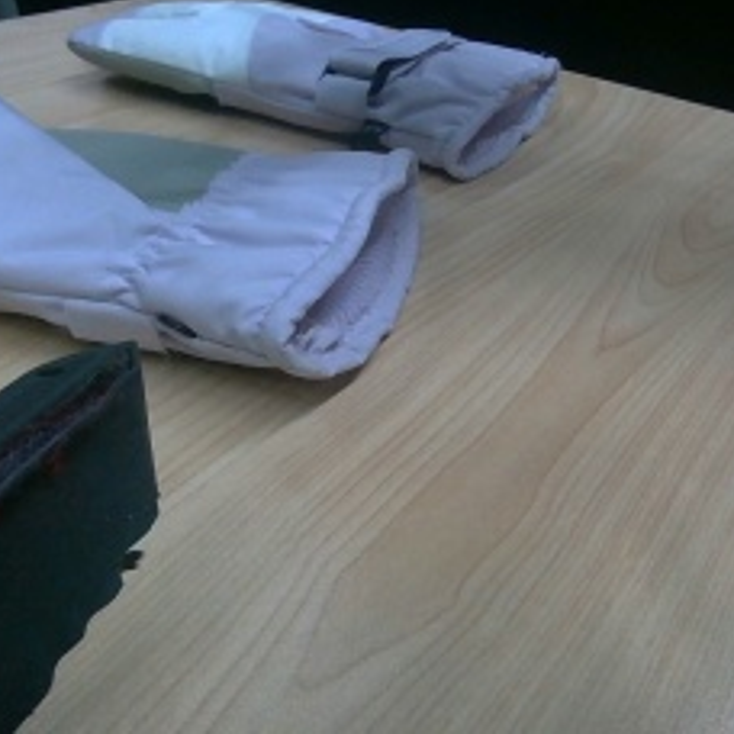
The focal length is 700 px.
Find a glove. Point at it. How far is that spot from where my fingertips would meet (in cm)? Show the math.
Where the fingertips would meet: at (488, 394), depth ≈ 11.4 cm
Glove: at (436, 94), depth ≈ 29.6 cm
Forward = object depth − fingertip depth = 29.6 − 11.4 = 18.2 cm
Right of the fingertips ≈ -0.6 cm
Down from the fingertips ≈ -11.5 cm
Distance = √(forward² + right² + down²) = √(18.2² + (-0.6)² + (-11.5)²) = 21.5 cm
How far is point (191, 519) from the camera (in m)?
0.154
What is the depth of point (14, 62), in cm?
39.9
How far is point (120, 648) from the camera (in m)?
0.130
